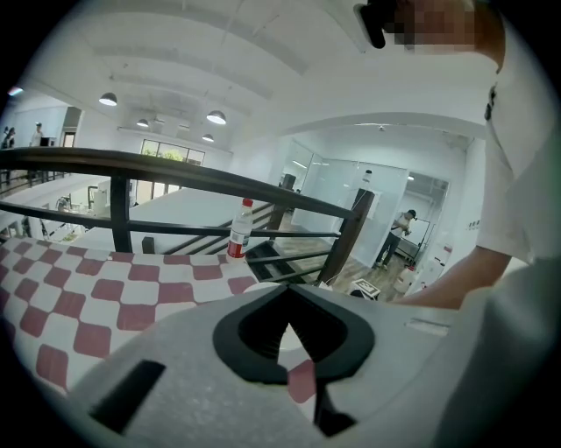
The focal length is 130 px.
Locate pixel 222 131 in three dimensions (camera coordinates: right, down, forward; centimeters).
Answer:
(-256.6, -377.6, 453.9)

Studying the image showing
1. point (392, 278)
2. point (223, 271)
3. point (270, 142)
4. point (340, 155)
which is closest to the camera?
point (223, 271)

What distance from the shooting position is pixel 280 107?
2581 mm

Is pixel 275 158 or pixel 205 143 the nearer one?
pixel 275 158

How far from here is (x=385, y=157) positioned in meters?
2.705

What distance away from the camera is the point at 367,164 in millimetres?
3104

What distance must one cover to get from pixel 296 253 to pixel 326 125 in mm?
2376

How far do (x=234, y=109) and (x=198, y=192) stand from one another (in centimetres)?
396.0

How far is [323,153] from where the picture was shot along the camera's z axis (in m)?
4.109

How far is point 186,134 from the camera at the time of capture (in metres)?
4.101

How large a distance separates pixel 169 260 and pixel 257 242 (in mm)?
2213

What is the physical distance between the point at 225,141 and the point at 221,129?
20.87 inches

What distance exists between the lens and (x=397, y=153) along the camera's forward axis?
2456 mm

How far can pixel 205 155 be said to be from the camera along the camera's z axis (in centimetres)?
501.2

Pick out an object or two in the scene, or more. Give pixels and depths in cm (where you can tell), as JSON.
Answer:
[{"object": "bottle", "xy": [238, 230], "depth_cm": 40.9}, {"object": "cloth", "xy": [88, 288]}, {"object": "black railing", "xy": [174, 174], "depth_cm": 33.9}]

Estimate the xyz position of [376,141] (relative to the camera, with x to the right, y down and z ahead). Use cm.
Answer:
(245.9, -219.9, 280.6)

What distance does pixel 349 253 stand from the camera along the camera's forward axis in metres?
1.489

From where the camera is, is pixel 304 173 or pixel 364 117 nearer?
pixel 364 117
